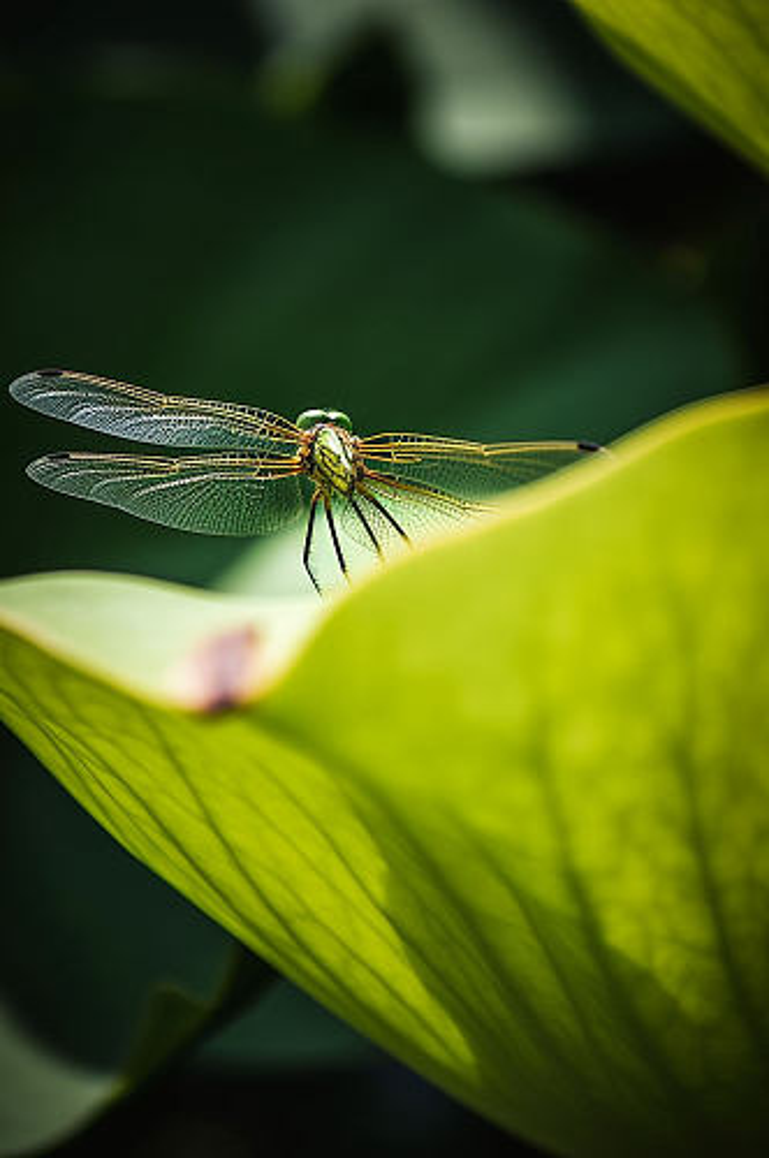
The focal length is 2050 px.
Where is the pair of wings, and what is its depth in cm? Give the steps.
Pixel: (260, 459)
Opposite edges: (15, 394), (598, 450)
Span in the image = √((598 - 15)² + (450 - 394)²) = 586 px
Actual span ≈ 6.8 cm
Depth = focal length · actual span / span in the image = 2050 · 6.8 / 586 = 23.8 cm
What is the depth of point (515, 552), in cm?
13.6
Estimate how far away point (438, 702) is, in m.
0.140
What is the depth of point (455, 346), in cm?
26.0
